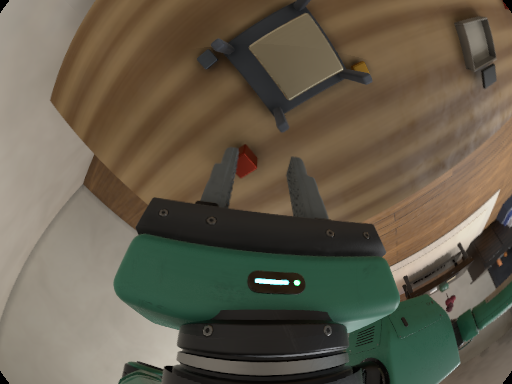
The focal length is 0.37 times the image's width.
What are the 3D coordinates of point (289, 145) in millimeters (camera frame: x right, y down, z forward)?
(37, -52, 204)

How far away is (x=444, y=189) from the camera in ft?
3.91

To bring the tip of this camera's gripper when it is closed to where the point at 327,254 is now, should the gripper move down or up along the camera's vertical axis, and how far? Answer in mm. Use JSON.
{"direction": "down", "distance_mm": 51}

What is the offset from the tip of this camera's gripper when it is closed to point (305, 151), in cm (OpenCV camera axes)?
(5.0, -2.0, 4.5)

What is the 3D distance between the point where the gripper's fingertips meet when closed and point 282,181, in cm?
7.8

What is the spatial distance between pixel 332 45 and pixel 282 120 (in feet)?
0.32

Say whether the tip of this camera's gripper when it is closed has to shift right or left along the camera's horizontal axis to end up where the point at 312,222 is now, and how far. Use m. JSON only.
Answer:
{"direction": "right", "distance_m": 0.019}

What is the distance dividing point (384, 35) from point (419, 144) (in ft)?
0.50

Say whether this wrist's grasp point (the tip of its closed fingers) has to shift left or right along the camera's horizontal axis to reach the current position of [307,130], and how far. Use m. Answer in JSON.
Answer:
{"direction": "right", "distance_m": 0.049}

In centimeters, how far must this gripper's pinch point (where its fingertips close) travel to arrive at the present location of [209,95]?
9.0

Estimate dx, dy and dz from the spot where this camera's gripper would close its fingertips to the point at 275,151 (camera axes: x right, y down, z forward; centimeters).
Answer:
(1.6, -2.0, 4.7)

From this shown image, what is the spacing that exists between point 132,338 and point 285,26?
196.3 centimetres

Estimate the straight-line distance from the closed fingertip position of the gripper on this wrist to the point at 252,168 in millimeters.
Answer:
35

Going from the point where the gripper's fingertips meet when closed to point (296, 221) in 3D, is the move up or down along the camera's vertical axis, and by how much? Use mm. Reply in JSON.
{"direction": "down", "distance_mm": 39}

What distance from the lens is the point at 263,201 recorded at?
0.26 m

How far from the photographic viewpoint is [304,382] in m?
0.03

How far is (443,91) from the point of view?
13.2 cm

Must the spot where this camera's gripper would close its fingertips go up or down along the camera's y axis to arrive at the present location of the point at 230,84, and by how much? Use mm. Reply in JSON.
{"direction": "up", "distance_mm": 79}

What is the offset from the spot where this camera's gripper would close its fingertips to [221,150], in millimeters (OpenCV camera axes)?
(-46, -21, 48)

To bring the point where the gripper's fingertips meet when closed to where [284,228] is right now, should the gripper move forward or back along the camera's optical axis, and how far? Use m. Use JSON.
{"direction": "back", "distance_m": 0.087}
